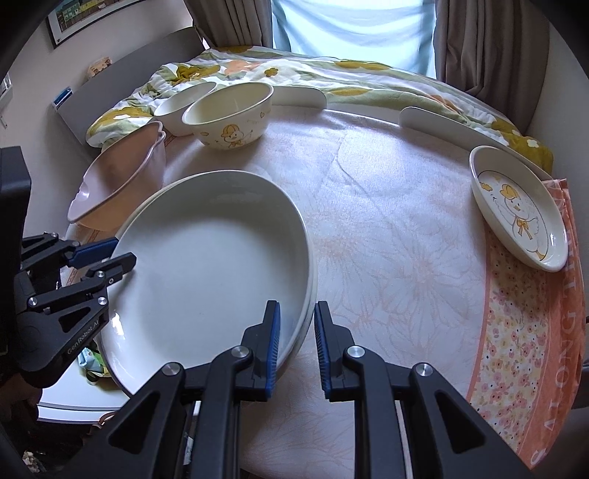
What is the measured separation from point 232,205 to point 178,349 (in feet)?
0.363

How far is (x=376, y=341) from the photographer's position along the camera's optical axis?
0.430 feet

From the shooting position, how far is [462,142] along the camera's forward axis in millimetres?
197

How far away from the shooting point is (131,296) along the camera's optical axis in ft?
0.476

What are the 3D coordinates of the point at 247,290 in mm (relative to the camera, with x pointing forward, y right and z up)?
(136, -29, -24)

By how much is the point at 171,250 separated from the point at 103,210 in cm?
10.0

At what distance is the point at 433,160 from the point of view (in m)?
0.194

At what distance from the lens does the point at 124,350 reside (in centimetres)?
11.9

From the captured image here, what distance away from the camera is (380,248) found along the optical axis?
16.0 centimetres

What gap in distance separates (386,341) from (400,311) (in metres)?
0.022

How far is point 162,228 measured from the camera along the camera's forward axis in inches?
6.72

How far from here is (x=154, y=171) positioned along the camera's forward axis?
19.1cm

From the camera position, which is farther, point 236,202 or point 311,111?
point 311,111

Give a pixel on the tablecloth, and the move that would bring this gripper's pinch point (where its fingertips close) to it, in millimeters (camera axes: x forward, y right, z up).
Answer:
(387, 228), offset (37, 71, 54)

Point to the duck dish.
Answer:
[519, 207]

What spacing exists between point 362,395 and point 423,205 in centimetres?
16.9

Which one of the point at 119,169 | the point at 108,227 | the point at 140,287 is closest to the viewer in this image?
the point at 140,287

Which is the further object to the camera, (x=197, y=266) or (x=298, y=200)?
(x=298, y=200)

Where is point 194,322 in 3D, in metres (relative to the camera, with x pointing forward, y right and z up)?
(0.136, -0.067, -0.048)
